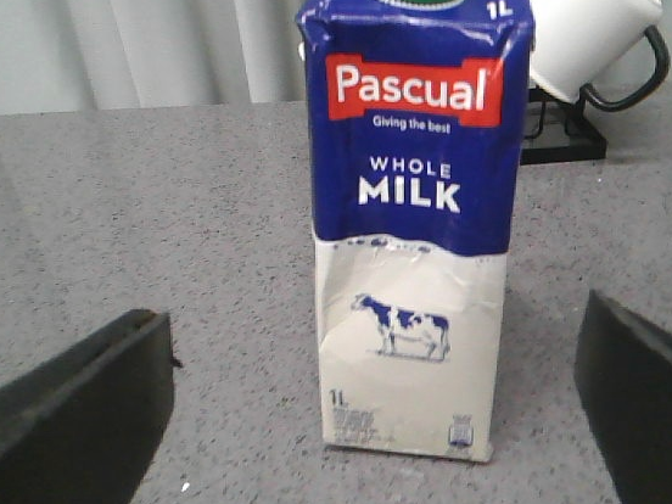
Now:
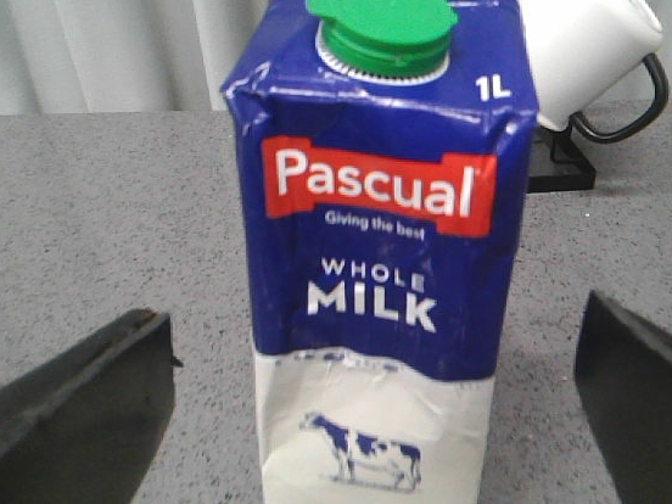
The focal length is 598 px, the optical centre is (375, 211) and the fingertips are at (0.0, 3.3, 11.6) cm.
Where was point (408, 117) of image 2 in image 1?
[436, 32]
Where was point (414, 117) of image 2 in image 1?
[440, 32]
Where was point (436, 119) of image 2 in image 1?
[457, 33]
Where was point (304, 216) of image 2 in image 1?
[357, 120]
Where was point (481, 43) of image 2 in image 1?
out of view
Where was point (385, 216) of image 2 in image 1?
[419, 116]
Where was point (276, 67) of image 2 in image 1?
[336, 0]
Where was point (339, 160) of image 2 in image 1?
[383, 71]
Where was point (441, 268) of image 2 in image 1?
[463, 155]
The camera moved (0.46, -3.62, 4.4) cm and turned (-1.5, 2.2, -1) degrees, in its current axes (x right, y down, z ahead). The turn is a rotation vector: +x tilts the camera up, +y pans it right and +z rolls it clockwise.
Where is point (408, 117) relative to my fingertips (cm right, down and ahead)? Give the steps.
In image 1: (436, 32)
Lens distortion: small
Corrected for the turn = (436, 32) rotated by (1.5, -2.2, 1) degrees = (417, 16)
Parallax in y = 16 - 117 = -101 px
Pixels from centre = 16 - 211 = -195 px
Depth = (focal length · move down - pixels from centre · move ahead) / parallax = (598 · (-3.62) - (-195) · 4.4) / (-101) = (-2164.76 - (-858)) / (-101) = -1306.76 / (-101) = 12.9 cm
Right of the camera = (x - centre x) · depth / focal length = (408 - 375) · 12.9 / 598 = 0.7 cm
Down from the camera = (y - centre y) · depth / focal length = (117 - 211) · 12.9 / 598 = -2.0 cm
Offset = (right, down, depth) - fingertips = (0.7, -2.0, 12.9) - (0.0, 3.3, 11.6) = (0.7, -5.3, 1.3) cm
Between the fingers? no
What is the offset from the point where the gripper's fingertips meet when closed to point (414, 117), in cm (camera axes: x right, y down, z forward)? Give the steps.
In image 1: (440, 32)
Lens distortion: small
Corrected for the turn = (440, 32) rotated by (1.5, -2.2, 1) degrees = (421, 16)
Parallax in y = 16 - 117 = -101 px
Pixels from centre = 16 - 211 = -195 px
Depth = (focal length · move down - pixels from centre · move ahead) / parallax = (598 · (-3.62) - (-195) · 4.4) / (-101) = (-2164.76 - (-858)) / (-101) = -1306.76 / (-101) = 12.9 cm
Right of the camera = (x - centre x) · depth / focal length = (414 - 375) · 12.9 / 598 = 0.8 cm
Down from the camera = (y - centre y) · depth / focal length = (117 - 211) · 12.9 / 598 = -2.0 cm
Offset = (right, down, depth) - fingertips = (0.8, -2.0, 12.9) - (0.0, 3.3, 11.6) = (0.8, -5.3, 1.3) cm
Between the fingers? no
